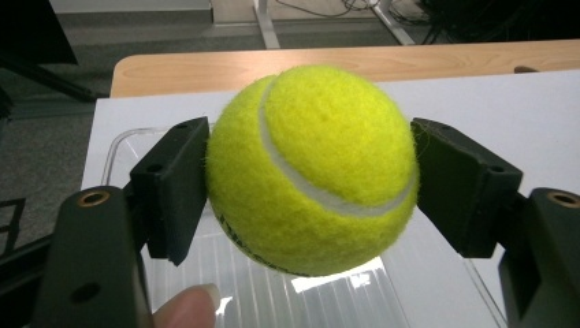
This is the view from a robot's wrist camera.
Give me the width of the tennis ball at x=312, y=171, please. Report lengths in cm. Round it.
Roughly 6 centimeters
